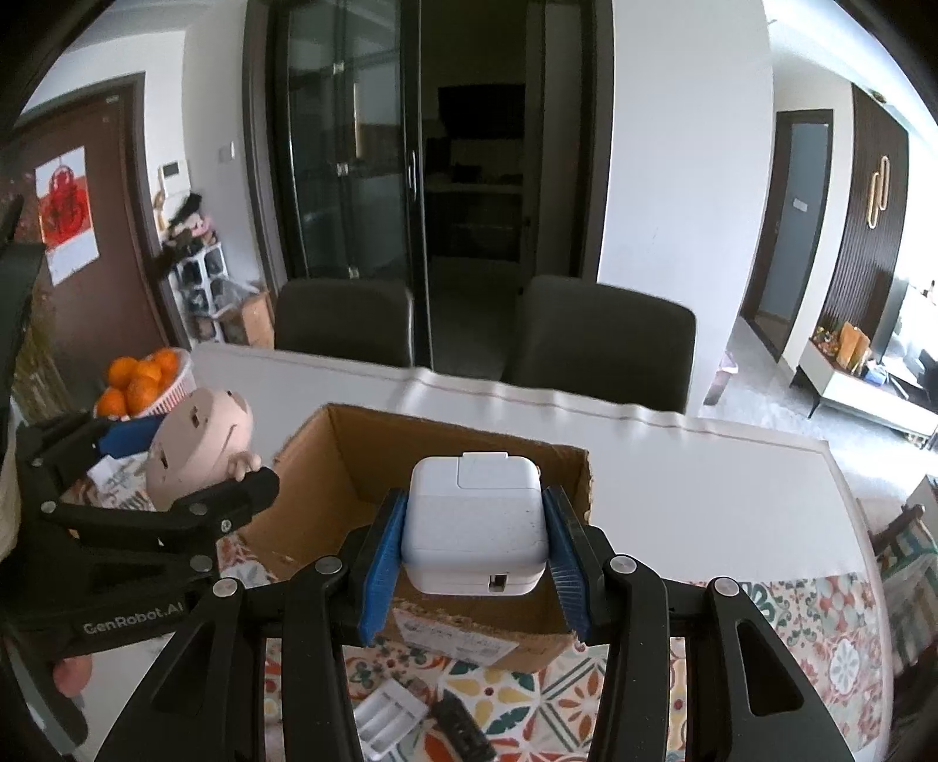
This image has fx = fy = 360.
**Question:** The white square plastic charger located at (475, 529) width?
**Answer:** The white square plastic charger located at (475, 529): about 41 millimetres.

